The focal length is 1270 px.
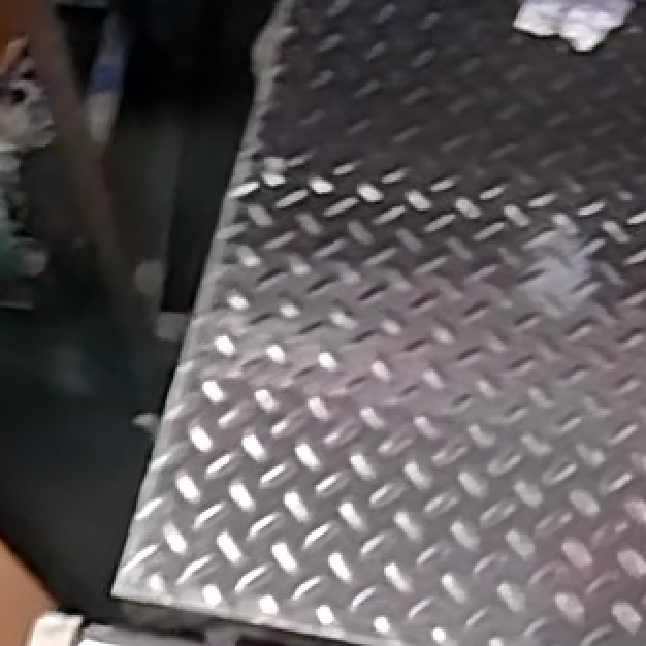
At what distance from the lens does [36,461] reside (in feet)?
5.446

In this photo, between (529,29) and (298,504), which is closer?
(298,504)

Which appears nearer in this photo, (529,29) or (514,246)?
(514,246)

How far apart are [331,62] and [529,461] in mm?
405

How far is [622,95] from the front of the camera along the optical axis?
3.733 feet

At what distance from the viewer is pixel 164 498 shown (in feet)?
3.086

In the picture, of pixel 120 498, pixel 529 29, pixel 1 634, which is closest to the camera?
pixel 529 29

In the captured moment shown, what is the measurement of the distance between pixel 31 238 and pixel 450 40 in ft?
1.829

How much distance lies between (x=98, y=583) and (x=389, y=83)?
2.782 ft

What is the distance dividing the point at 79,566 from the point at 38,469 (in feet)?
0.465

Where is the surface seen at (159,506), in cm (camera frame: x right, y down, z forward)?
(-12.1, 13.6, 93.8)

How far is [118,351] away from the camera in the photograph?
1.602 m

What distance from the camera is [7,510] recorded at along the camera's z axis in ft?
5.497

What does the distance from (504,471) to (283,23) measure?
45.5cm

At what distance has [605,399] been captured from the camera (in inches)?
39.21

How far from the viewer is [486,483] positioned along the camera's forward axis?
946 millimetres

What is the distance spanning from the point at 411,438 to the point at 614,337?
0.191m

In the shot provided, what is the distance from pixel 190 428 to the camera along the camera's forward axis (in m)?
0.966

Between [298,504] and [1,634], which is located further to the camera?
[1,634]

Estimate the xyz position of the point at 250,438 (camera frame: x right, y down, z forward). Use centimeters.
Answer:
(-5.4, 8.8, 96.1)

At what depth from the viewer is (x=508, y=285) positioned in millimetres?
1042

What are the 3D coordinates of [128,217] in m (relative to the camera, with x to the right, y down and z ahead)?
(-0.281, -0.150, 1.891)

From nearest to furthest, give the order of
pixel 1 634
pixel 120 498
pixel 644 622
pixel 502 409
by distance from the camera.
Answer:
pixel 644 622
pixel 502 409
pixel 1 634
pixel 120 498
